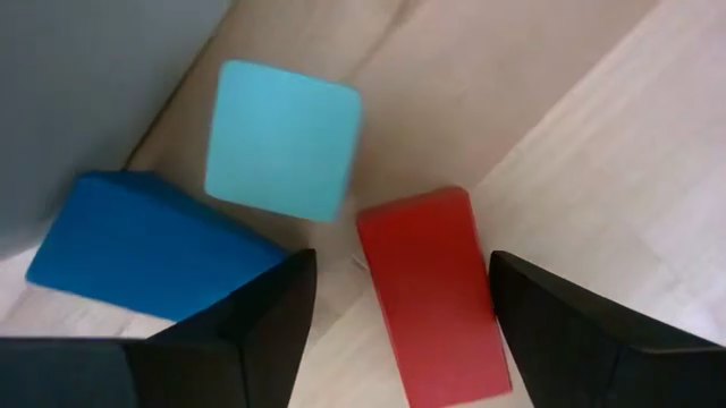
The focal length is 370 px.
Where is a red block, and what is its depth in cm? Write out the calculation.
Position in the image: (431, 292)
Edge pixels: (382, 312), (489, 287)
Size in the image = sqrt((489 - 382)^2 + (312 - 287)^2) = 110 px
True size: about 3.1 cm
Distance = focal length * true size / size in the image = 370 * 3.1 / 110 = 10.4 cm
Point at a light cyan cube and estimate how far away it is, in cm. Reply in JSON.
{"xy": [284, 137], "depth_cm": 7.7}
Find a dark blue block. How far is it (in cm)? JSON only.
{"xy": [142, 246], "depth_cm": 9.3}
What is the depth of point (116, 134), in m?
0.09
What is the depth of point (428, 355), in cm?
10.5
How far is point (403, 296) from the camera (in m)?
0.10
